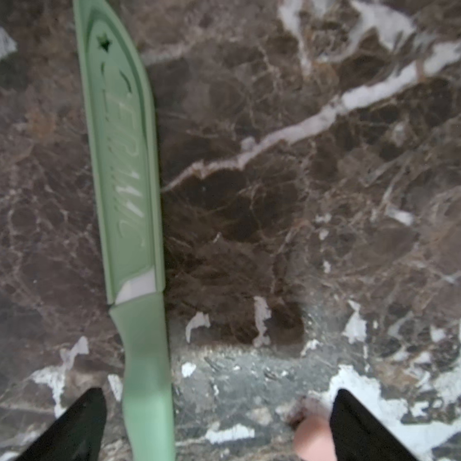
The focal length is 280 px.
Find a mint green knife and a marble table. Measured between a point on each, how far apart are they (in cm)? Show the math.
Mint green knife: at (129, 193), depth ~ 8.6 cm
Marble table: at (407, 193), depth ~ 9.5 cm
Difference across the image ~ 9.3 cm
Depth difference = 9.5 - 8.6 = 0.9 cm
Distance = sqrt(difference across the image**2 + depth difference**2) = sqrt(9.3**2 + 0.9**2) = 9.3 cm
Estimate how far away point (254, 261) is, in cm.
9.9
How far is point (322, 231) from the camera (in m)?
0.10
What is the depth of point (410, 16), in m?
0.08
